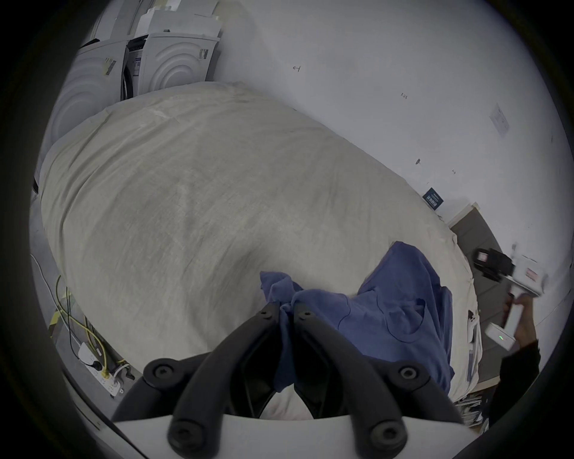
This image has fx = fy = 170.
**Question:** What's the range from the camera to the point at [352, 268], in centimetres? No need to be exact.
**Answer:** 29 cm from the camera.

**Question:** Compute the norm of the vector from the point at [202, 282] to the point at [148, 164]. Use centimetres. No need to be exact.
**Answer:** I'd say 25 cm.

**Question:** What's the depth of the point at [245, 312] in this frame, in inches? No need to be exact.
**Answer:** 7 in.

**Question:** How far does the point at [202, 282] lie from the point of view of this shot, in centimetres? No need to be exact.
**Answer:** 18 cm.

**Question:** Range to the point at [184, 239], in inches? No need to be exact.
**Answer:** Approximately 8 in.

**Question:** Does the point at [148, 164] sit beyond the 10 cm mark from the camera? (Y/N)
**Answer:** Y.

